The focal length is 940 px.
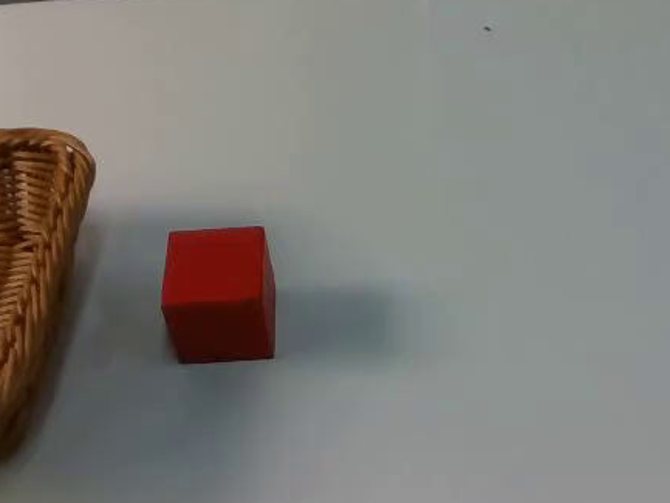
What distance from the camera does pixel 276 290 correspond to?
1.697 ft

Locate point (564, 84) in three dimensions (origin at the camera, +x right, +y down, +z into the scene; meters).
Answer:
(0.152, -0.111, 0.630)

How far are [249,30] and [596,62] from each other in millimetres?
249

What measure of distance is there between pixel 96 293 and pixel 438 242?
192 millimetres

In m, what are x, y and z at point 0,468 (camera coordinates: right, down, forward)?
(-0.158, 0.103, 0.454)

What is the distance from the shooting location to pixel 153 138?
0.62 meters

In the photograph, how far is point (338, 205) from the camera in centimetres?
56.4

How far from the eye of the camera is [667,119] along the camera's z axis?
0.59 meters

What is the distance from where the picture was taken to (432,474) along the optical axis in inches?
16.85

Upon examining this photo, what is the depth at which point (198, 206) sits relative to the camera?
57.3 cm

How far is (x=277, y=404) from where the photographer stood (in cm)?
46.5

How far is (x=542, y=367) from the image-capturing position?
466mm

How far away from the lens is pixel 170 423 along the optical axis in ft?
1.52

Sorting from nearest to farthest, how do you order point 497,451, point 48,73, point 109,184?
1. point 497,451
2. point 109,184
3. point 48,73

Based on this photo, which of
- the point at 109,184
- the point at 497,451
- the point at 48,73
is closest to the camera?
the point at 497,451

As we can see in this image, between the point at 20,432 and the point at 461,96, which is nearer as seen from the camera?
the point at 20,432

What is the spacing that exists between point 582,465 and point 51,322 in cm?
26.9

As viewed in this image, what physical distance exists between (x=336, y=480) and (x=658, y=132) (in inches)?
12.27

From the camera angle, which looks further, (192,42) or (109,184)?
(192,42)

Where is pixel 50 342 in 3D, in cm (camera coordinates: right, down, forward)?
(-14.4, 4.7, 48.7)

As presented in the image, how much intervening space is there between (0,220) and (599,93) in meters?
0.38

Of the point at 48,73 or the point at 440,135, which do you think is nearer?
the point at 440,135

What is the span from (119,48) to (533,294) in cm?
36.7
